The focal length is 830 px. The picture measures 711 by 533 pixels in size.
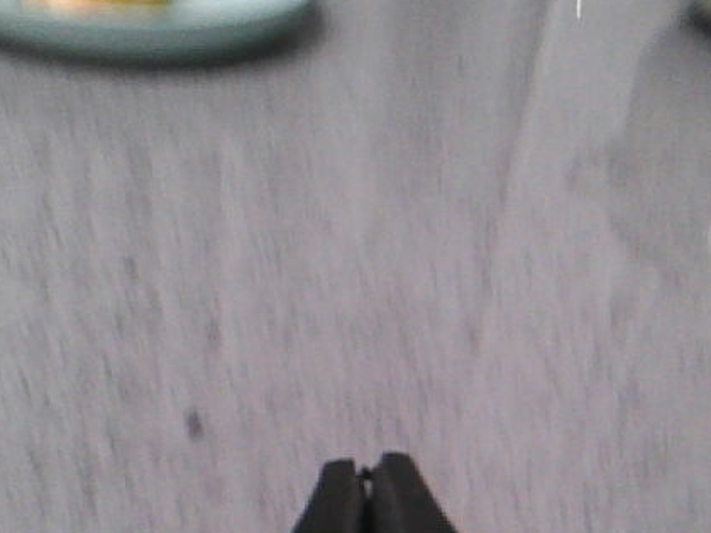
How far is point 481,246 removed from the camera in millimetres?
288

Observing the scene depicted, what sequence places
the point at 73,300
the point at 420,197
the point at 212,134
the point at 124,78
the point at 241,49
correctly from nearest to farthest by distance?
1. the point at 73,300
2. the point at 420,197
3. the point at 212,134
4. the point at 124,78
5. the point at 241,49

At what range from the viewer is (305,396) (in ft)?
0.700

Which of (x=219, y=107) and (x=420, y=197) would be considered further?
(x=219, y=107)

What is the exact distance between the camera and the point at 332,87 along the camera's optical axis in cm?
40.0

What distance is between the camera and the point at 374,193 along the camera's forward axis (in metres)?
0.313

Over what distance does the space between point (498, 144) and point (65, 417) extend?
22.8 cm

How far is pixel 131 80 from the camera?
0.380 metres

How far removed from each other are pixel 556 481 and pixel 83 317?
0.134 m

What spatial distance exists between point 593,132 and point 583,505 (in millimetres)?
234

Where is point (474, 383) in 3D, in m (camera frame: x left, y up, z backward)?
(-0.033, -0.032, -0.224)

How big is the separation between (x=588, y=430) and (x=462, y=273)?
0.076 m

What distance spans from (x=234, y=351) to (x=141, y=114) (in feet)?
0.531

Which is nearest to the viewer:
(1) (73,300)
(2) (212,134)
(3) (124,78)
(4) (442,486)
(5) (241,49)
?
(4) (442,486)

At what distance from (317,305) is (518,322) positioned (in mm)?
62

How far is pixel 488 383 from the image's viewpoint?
22.5cm

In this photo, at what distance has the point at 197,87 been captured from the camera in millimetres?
382

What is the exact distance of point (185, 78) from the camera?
388 mm

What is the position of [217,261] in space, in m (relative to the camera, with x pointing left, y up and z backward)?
(0.044, 0.002, -0.263)

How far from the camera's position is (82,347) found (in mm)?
221

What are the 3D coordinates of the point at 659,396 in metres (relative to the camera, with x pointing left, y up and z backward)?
(-0.084, -0.036, -0.227)

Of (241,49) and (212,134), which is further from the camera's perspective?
(241,49)

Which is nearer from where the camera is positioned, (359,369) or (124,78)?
(359,369)
